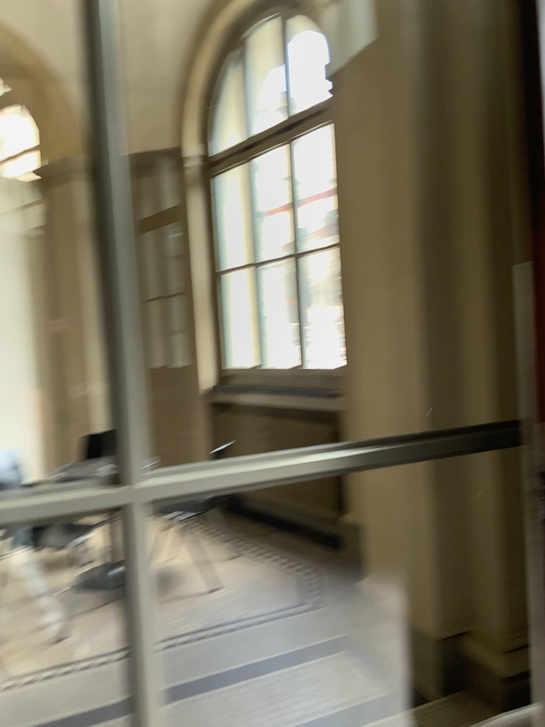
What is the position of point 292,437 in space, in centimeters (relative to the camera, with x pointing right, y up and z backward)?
(15, -59, -469)

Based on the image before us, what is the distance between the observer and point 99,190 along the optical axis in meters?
1.37

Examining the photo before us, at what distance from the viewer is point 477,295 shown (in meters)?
2.39

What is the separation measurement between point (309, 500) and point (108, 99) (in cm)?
362

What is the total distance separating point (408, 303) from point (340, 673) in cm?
162

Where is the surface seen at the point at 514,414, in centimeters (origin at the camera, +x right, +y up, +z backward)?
(93, -21, -234)

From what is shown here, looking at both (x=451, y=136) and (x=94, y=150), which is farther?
(x=451, y=136)

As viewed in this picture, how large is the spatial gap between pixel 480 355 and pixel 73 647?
239 cm

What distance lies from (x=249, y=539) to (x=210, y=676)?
1.65 meters

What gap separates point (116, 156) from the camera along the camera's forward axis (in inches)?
52.6

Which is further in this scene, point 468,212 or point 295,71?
point 295,71

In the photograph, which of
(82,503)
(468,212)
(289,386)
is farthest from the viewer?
(289,386)

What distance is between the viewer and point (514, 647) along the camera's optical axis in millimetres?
2354

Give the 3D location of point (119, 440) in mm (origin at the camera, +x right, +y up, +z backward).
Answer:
(-361, -184, -1412)

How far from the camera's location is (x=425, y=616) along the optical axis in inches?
101

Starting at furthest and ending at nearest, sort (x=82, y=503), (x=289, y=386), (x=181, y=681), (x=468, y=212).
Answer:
1. (x=289, y=386)
2. (x=181, y=681)
3. (x=468, y=212)
4. (x=82, y=503)

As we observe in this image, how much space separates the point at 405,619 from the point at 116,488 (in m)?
1.77

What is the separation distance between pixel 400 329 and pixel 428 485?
0.67 metres

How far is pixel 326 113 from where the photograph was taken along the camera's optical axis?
4.06 metres

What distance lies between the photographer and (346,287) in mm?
2971

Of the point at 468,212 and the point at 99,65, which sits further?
the point at 468,212

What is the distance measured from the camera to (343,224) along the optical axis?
2.94 metres

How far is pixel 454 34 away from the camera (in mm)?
2379
